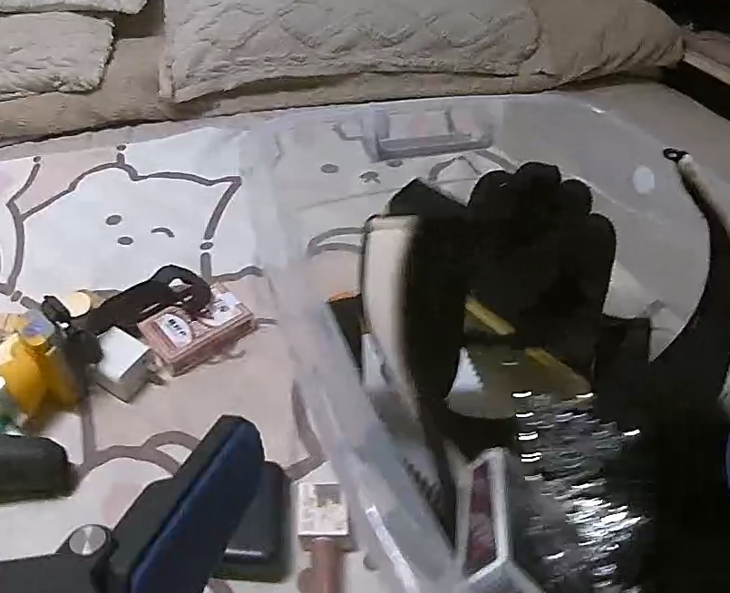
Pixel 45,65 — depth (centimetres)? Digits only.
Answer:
72.0
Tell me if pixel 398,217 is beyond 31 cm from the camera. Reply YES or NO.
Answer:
NO
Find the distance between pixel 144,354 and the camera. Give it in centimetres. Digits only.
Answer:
42.1
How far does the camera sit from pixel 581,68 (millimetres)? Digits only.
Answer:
939
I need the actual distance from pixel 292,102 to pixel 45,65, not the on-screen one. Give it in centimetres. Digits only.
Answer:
42.0
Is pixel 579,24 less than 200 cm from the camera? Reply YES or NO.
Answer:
YES
